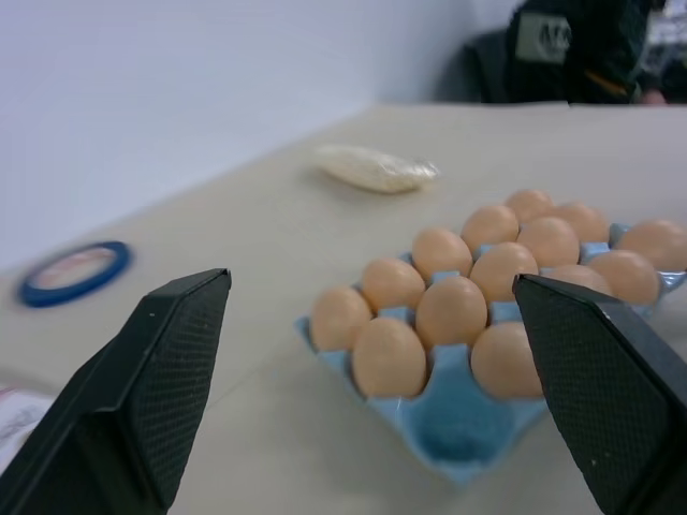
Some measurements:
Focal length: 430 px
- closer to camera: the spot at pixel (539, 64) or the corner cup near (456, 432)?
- the corner cup near (456, 432)
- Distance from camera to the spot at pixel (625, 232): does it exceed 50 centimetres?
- no
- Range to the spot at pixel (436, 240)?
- approx. 29.9 centimetres
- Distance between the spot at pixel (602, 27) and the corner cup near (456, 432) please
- approx. 105.1 centimetres
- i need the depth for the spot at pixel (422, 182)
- approx. 48.4 centimetres
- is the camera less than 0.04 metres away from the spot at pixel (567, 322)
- no
